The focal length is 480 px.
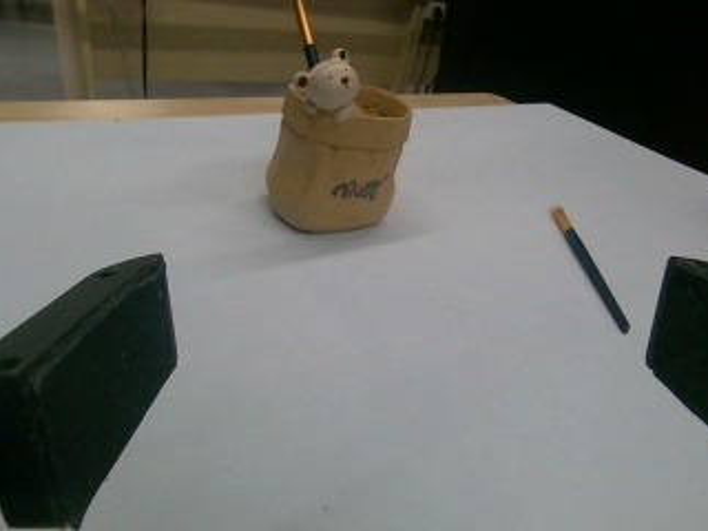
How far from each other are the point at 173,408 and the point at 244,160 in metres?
0.228

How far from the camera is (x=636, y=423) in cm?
22.3

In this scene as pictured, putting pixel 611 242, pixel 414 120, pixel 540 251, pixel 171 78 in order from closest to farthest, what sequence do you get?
pixel 540 251
pixel 611 242
pixel 414 120
pixel 171 78

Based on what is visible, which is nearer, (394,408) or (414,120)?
(394,408)

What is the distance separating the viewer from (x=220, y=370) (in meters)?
0.202

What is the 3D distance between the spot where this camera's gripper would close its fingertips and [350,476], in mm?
94

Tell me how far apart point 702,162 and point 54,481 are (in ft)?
4.320

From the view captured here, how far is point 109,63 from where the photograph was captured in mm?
1409

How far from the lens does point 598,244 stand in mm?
368

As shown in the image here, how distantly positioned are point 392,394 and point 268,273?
97 mm

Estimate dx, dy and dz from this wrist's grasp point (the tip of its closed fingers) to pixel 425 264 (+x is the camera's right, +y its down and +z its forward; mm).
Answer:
(34, -8, 185)

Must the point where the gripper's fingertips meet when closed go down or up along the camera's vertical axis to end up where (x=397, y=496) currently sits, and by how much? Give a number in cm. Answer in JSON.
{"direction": "down", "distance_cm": 7.6}

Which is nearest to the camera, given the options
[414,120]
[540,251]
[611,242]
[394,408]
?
[394,408]

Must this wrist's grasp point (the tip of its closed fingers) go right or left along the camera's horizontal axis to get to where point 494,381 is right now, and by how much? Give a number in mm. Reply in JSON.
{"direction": "right", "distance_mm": 56}

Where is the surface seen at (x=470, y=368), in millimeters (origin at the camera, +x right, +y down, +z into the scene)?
(56, 50, 232)

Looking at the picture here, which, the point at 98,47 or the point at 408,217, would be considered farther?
the point at 98,47

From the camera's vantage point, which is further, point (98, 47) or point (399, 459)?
point (98, 47)

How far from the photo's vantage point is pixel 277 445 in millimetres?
179

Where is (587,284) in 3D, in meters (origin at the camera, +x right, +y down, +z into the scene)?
(0.155, 0.013, 0.316)

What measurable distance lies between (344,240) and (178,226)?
99 millimetres

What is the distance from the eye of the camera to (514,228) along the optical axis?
0.361 meters

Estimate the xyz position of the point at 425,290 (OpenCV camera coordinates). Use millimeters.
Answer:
(42, 15, 277)

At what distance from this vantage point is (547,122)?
0.616 m

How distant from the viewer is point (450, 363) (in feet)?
0.760

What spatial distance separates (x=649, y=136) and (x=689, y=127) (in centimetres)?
9.1

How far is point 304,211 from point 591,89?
1.253 metres

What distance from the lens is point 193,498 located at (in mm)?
157
